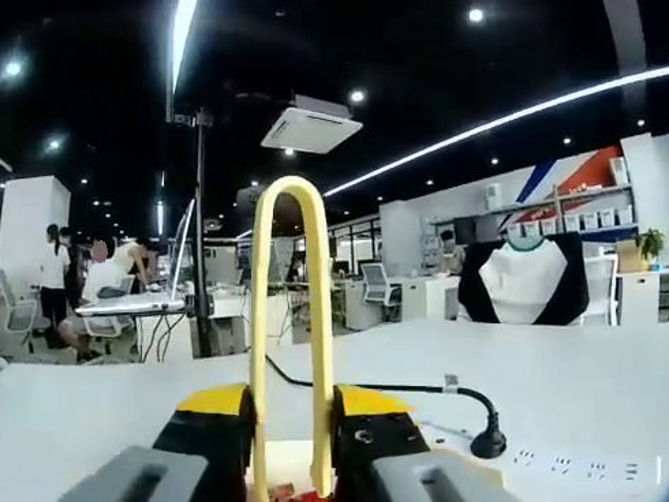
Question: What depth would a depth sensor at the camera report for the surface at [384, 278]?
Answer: approx. 11.9 ft

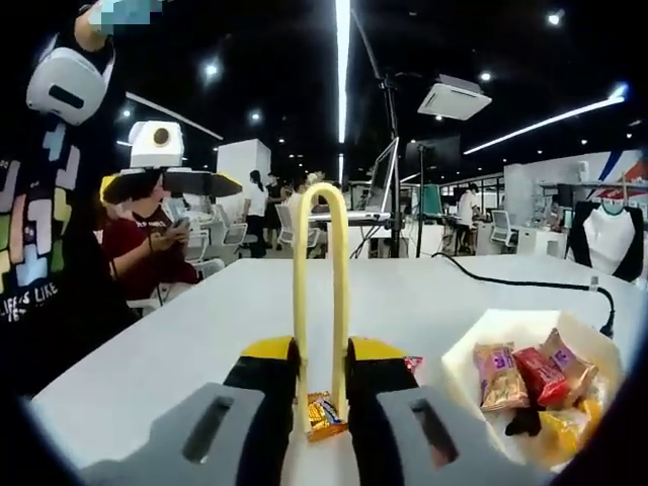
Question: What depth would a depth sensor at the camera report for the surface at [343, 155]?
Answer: approx. 17.6 ft

